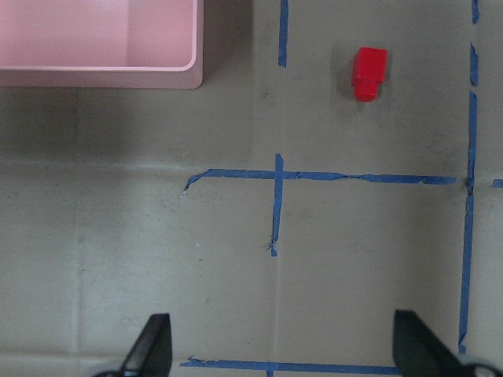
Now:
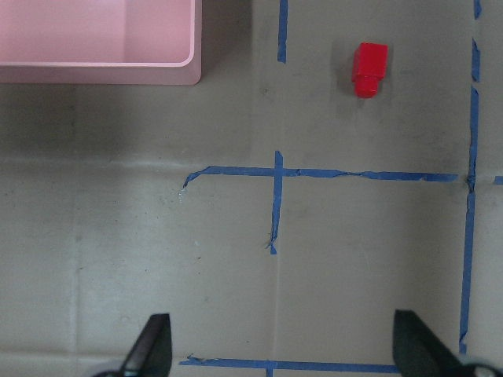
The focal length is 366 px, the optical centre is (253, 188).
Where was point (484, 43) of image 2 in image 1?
[482, 48]
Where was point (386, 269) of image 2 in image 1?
[385, 271]
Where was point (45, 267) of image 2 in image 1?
[47, 269]
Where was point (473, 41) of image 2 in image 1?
[471, 45]
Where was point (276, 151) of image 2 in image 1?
[276, 154]
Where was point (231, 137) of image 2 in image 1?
[232, 140]
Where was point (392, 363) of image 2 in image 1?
[392, 364]
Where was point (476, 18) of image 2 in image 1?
[474, 23]
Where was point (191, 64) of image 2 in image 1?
[193, 69]
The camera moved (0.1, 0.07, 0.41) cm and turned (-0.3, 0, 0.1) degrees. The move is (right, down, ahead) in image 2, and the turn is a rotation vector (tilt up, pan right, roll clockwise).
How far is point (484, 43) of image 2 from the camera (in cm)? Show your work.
Same point in image 1: (482, 48)
Lens distortion: small
With the camera's turn undone = (482, 48) rotated by (0.3, 0, -0.1) degrees = (482, 45)
Disparity in x = 482 − 484 = -2 px, too small to triangulate
Depth ≈ 44.5 cm
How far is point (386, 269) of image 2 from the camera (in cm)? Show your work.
Same point in image 1: (385, 271)
Lens distortion: small
With the camera's turn undone = (385, 271) rotated by (0.3, 0, -0.1) degrees = (385, 269)
Disparity in x = 385 − 386 = -1 px, too small to triangulate
Depth ≈ 45.3 cm
